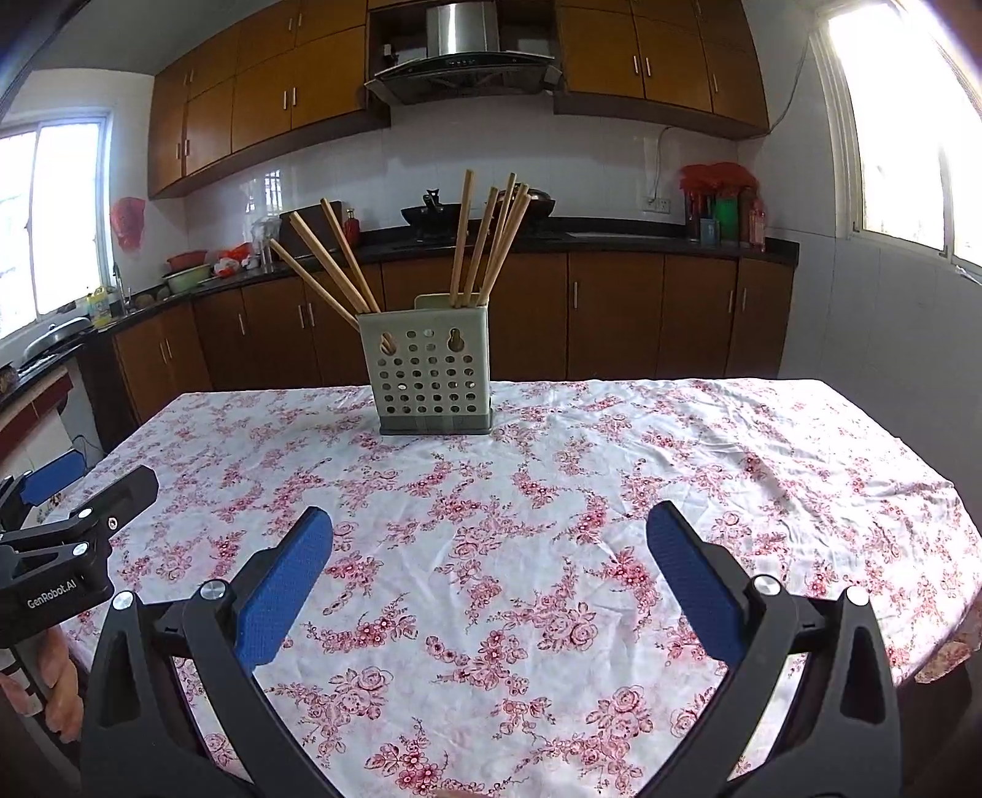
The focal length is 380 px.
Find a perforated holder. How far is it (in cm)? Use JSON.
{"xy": [431, 386], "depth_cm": 39.9}
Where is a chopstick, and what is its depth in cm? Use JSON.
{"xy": [479, 245], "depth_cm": 31.1}
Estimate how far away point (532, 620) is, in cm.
21.1
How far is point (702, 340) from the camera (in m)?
1.53
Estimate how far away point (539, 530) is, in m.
0.29
